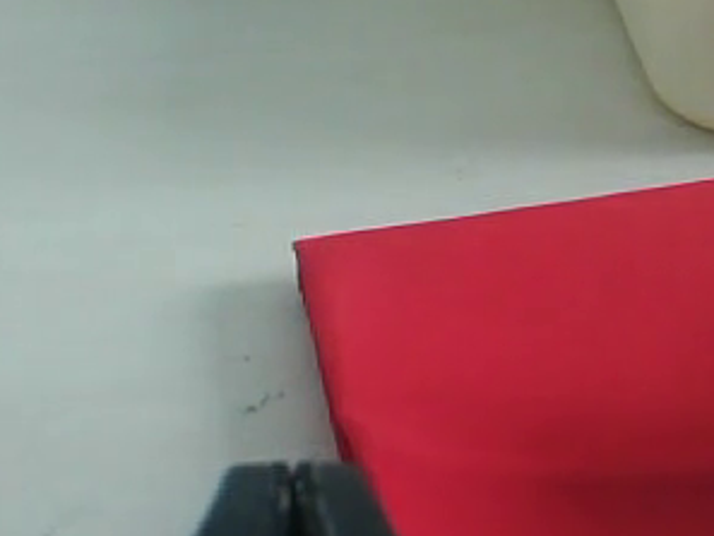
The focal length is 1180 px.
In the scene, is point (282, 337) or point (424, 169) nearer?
point (282, 337)

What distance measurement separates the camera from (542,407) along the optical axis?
35.6 cm

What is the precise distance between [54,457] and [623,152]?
26.1 cm

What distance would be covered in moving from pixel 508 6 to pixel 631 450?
1.042 feet

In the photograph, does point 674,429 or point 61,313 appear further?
point 61,313

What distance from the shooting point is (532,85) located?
540 millimetres

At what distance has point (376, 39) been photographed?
1.924 feet

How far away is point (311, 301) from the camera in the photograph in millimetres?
399

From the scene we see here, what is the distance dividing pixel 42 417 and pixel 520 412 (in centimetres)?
15.4

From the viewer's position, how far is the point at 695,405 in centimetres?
35.5

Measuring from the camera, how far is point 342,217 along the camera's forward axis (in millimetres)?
466

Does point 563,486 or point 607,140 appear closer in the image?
point 563,486

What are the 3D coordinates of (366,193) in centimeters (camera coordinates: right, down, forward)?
(0.4, -3.0, 47.9)

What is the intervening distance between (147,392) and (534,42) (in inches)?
11.13

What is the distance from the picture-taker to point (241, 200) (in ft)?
1.571

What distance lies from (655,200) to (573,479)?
0.113 m

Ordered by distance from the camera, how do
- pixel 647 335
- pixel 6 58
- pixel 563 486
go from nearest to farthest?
pixel 563 486 < pixel 647 335 < pixel 6 58

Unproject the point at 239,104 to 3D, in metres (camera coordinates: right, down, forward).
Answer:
(-0.054, -0.076, 0.542)

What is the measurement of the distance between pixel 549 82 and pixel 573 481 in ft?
0.810

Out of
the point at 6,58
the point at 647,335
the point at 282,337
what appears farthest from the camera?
the point at 6,58

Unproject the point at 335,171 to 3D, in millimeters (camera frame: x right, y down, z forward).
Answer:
(-9, -40, 493)

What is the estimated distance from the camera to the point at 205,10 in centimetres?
62.7

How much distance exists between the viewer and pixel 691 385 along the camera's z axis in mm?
359
